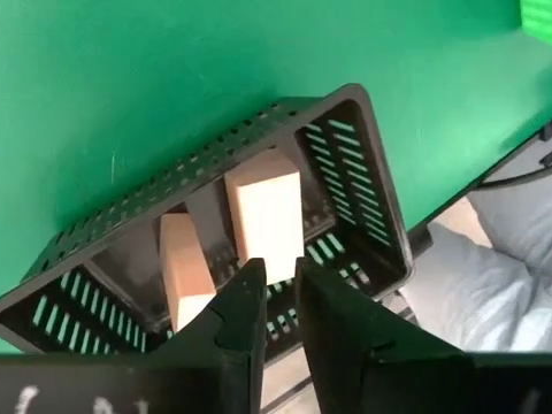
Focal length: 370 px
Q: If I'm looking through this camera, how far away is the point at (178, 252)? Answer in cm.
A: Approximately 15.7 cm
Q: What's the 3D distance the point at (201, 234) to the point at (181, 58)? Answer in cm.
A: Approximately 8.7 cm
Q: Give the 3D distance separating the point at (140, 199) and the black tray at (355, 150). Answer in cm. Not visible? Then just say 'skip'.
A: Approximately 8.8 cm
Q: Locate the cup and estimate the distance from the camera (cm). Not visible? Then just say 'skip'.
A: skip
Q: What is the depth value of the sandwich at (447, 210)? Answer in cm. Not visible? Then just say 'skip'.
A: skip
